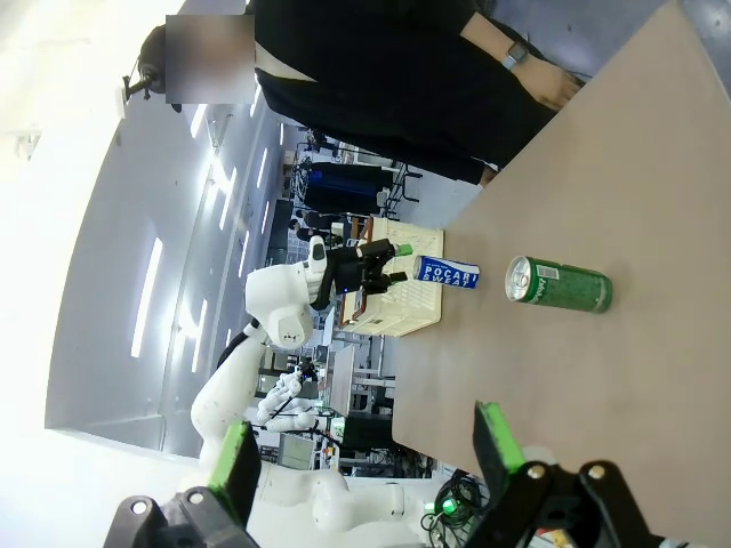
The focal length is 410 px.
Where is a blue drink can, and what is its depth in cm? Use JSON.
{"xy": [430, 268], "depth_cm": 82.4}
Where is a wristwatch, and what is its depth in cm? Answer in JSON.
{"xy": [519, 51], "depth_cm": 66.3}
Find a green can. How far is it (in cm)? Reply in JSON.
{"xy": [541, 282], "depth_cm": 42.7}
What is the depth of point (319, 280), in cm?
78.7
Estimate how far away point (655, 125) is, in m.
0.381
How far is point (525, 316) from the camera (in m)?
0.646
